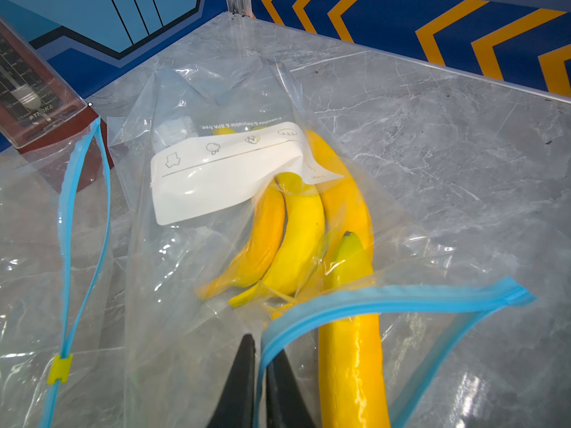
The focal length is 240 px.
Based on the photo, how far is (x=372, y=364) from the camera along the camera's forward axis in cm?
14.8

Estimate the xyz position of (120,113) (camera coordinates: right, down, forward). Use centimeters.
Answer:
(-24.9, -14.2, 33.6)

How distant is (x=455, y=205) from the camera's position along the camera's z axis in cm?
25.0

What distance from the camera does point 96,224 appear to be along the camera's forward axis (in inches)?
9.49

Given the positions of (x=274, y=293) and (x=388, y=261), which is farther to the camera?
(x=388, y=261)

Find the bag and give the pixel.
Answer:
[185,259]

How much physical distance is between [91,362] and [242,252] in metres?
0.14

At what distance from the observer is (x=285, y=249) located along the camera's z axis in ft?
0.65

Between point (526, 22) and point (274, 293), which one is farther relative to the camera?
point (526, 22)

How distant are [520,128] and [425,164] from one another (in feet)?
0.41

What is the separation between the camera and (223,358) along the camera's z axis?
181mm

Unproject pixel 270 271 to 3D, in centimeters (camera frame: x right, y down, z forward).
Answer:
(-1.3, 4.3, 19.6)

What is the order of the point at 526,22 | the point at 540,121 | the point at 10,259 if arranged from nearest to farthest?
the point at 10,259
the point at 540,121
the point at 526,22

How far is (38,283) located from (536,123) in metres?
0.55

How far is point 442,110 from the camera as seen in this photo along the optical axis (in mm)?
319

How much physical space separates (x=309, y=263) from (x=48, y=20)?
488mm

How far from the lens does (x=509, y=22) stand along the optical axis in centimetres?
35.8

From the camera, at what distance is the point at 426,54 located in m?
0.43

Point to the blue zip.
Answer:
[389,296]
